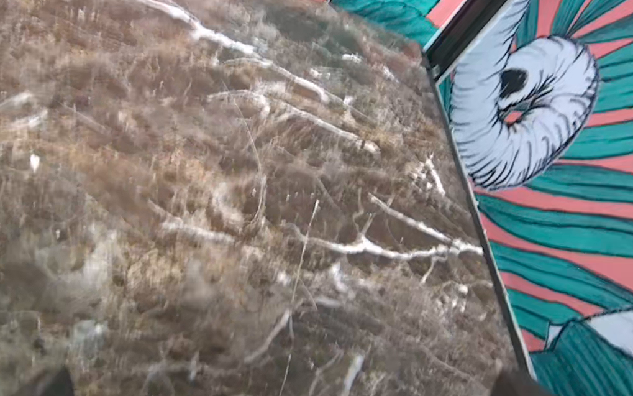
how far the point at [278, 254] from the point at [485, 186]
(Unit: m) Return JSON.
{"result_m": 0.32}
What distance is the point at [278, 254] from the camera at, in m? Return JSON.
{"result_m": 0.29}
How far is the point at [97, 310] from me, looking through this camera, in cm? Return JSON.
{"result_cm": 22}
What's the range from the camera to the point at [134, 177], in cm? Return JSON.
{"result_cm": 26}
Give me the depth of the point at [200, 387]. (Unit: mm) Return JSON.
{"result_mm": 225}
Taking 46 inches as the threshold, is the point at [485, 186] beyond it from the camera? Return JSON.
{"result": false}
